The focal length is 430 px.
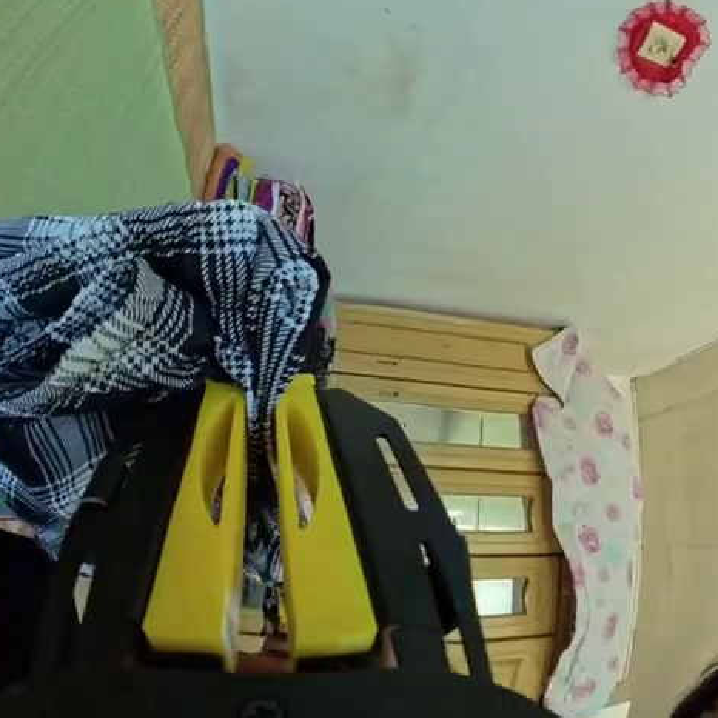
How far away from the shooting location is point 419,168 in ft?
4.63

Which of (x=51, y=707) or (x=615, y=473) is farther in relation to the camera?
(x=615, y=473)

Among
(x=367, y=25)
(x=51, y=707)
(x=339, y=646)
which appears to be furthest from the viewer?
(x=367, y=25)

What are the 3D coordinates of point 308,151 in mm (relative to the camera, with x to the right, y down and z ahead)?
(-141, -682, 1347)

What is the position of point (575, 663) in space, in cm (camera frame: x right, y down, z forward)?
(123.2, 152.4, 182.6)

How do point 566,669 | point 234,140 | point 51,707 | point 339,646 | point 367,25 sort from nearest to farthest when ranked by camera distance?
1. point 51,707
2. point 339,646
3. point 367,25
4. point 234,140
5. point 566,669

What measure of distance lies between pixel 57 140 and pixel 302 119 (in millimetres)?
912

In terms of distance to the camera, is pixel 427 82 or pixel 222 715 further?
pixel 427 82

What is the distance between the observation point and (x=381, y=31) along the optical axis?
93.2 centimetres

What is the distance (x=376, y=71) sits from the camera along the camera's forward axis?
1.05 m

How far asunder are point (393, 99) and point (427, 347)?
1.42 meters

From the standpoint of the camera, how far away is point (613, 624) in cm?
191.2

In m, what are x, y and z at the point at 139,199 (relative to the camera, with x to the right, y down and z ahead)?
(-0.421, -0.329, 0.761)

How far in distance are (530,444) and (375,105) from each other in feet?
5.90

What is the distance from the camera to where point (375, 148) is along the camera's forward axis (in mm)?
1335

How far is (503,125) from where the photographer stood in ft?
3.96

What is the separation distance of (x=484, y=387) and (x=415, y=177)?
1.24m

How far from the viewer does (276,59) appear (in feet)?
3.30

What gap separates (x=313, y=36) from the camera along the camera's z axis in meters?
0.94

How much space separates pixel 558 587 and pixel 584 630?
0.923ft

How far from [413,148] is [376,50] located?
0.38 meters

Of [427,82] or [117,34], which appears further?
[427,82]

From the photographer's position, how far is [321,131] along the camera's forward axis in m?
1.26
